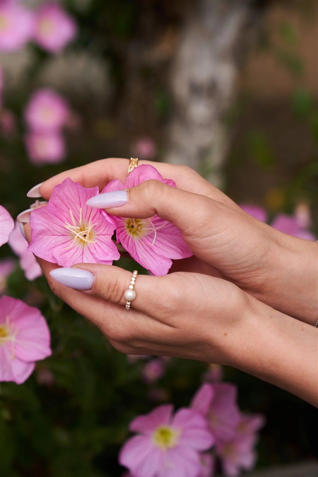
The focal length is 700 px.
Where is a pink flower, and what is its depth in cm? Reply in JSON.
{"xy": [148, 231], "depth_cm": 35.8}
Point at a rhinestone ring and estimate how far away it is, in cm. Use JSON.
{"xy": [130, 291], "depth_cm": 31.8}
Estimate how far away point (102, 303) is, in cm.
33.4
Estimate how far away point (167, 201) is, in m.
0.325
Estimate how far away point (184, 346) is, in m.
0.339
